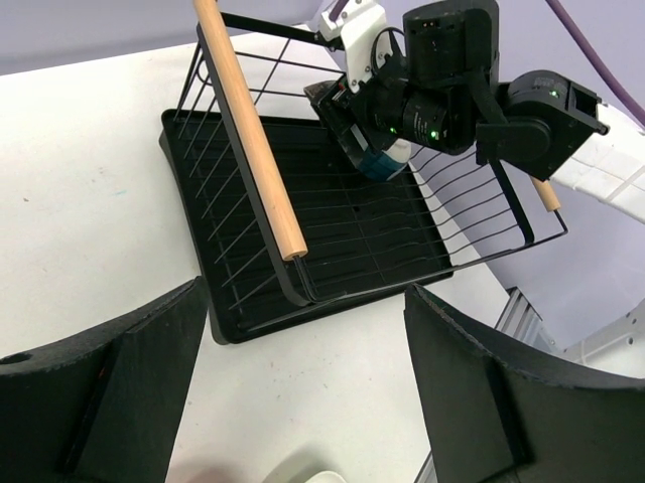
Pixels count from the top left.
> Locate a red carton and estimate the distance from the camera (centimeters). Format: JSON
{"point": null, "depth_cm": null}
> Can you estimate how far the spot at pixel <132, 305> is from the spot at pixel <61, 44> in centimeters? Format: JSON
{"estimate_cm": 32.6}
> Work out how far the wooden handle near <252, 131> is from the spot at pixel <565, 55>. Use centimeters. Format: JSON
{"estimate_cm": 55.3}
